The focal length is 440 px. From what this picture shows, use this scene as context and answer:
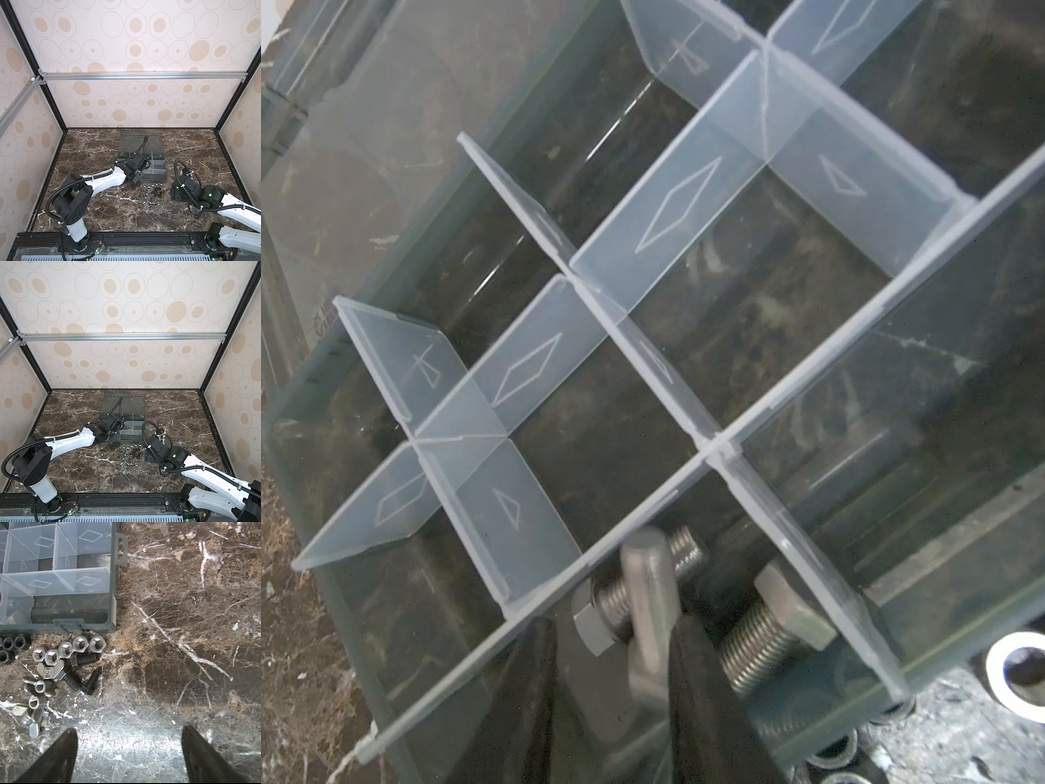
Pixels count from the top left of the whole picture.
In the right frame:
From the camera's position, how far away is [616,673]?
0.075 m

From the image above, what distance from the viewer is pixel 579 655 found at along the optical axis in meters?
0.170

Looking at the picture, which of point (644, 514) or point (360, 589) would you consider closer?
point (644, 514)

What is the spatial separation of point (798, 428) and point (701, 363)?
0.040 metres

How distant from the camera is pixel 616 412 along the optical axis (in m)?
0.177

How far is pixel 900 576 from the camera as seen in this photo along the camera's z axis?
0.145 m

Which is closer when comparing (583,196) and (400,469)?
(400,469)

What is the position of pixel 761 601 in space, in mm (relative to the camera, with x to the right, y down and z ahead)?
(33, 60, 141)

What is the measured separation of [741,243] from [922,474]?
9.4 centimetres

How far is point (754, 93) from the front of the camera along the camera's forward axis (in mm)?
123

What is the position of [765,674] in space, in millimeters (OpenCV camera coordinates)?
(34, 81, 138)

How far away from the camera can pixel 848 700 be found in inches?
4.22

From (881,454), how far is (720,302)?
0.072 m

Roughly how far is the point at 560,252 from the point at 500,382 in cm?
4.6

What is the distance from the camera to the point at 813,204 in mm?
159

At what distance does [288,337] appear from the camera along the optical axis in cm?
24.3

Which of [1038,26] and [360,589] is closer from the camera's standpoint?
[1038,26]
